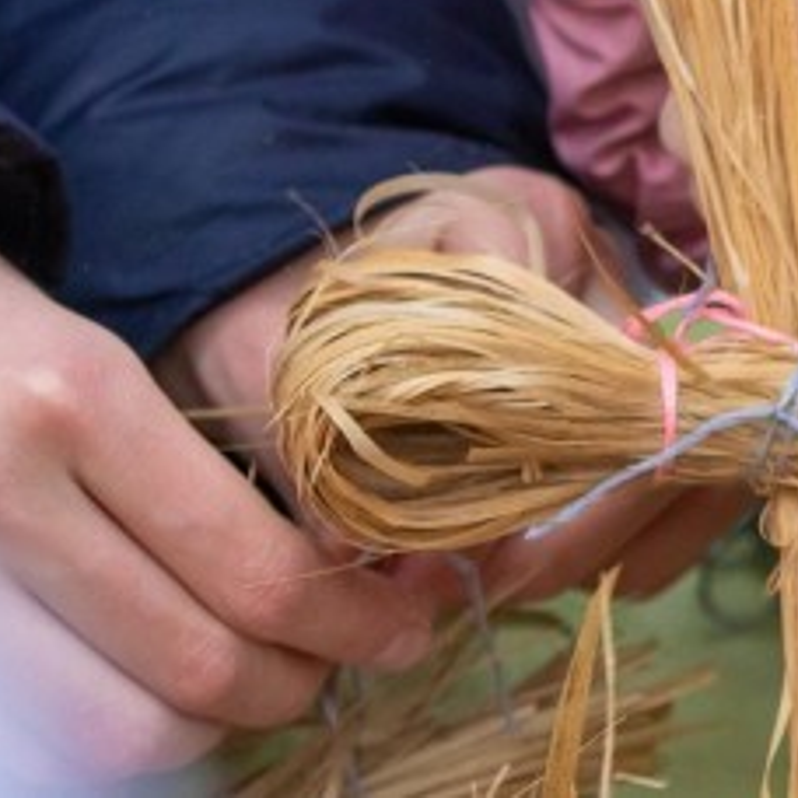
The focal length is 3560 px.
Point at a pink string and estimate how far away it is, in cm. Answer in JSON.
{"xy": [680, 337], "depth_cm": 72.8}
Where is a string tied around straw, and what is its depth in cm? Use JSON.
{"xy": [771, 446], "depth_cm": 70.8}
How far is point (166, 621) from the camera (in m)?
0.747
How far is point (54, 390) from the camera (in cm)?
72.9
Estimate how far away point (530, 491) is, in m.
0.722
